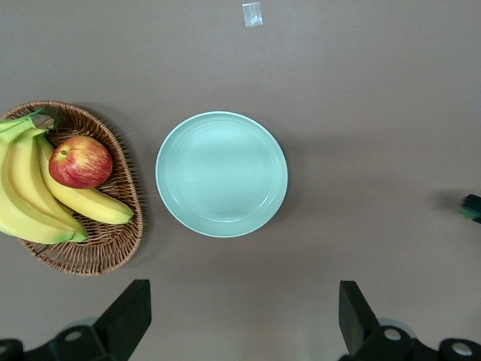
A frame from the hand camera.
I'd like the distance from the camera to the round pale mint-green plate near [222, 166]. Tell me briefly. I'd estimate 50 cm.
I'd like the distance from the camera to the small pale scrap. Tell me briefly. I'd estimate 44 cm.
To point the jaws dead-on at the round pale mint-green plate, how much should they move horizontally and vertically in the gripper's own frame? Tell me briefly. 6 cm to the left and 3 cm up.
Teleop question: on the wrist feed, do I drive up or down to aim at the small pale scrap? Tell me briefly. Up, in the camera frame.
